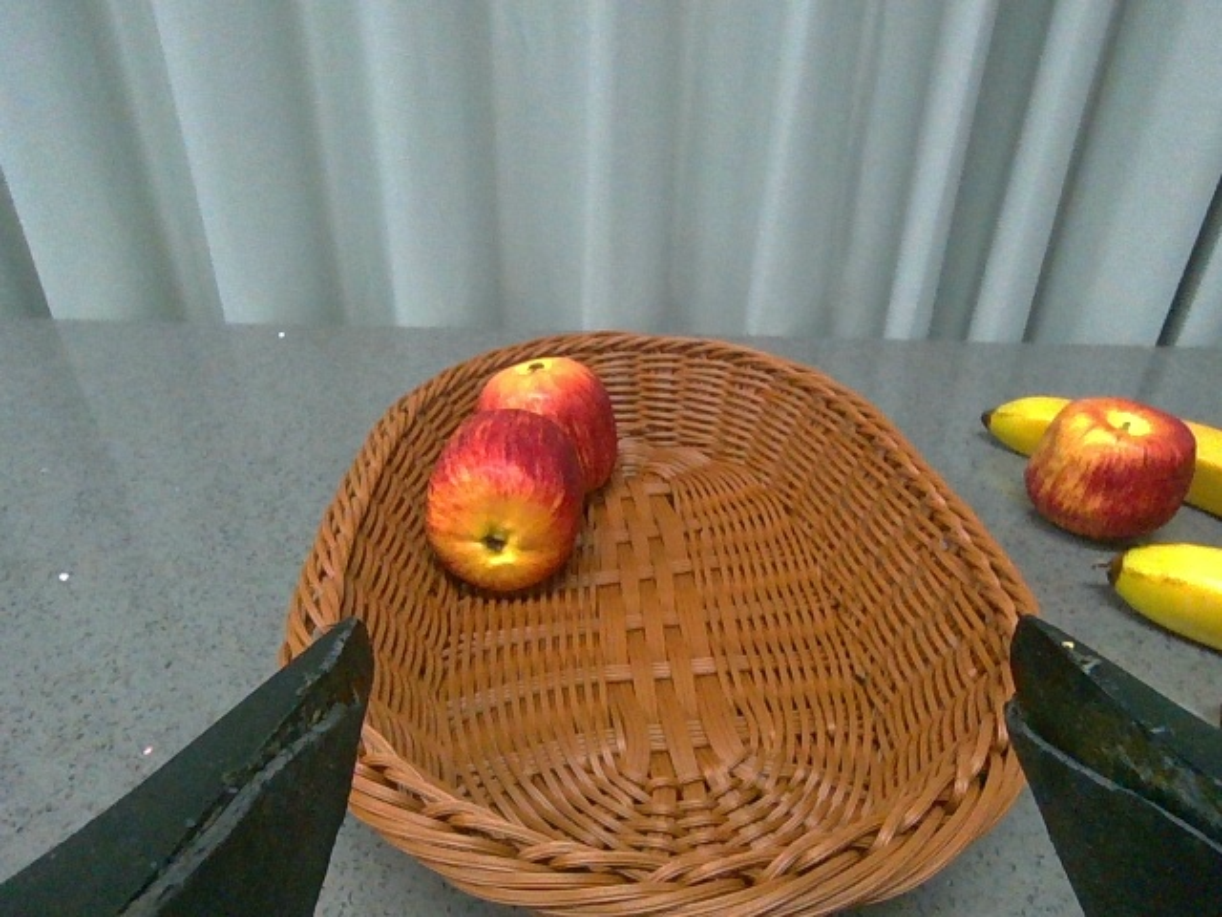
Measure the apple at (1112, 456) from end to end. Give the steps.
Physical span ≈ 6.9 cm
Endpoints: (1087, 535), (1131, 402)
Apparent span = sqrt((1131 - 1087)^2 + (535 - 402)^2) = 140 px
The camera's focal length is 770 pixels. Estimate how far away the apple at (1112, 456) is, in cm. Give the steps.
Depth = focal length * physical span / apparent span = 770 * 6.9 / 140 = 38.0 cm
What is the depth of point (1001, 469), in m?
0.457
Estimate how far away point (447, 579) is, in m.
0.326
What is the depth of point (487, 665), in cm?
29.0
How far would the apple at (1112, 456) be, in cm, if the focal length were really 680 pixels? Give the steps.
Depth = focal length * physical span / apparent span = 680 * 6.9 / 140 = 33.5 cm
